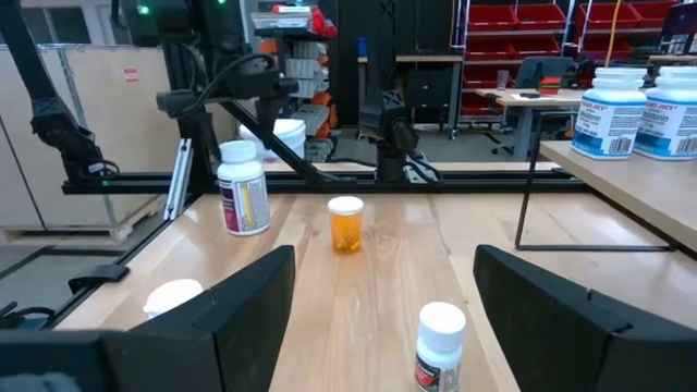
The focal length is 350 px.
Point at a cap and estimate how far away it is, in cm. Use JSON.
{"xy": [441, 316], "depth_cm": 25.8}
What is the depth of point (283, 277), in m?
0.09
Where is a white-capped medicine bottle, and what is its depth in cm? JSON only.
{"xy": [241, 169], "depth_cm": 47.9}
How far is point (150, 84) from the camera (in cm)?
241.4
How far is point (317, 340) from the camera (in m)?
0.33
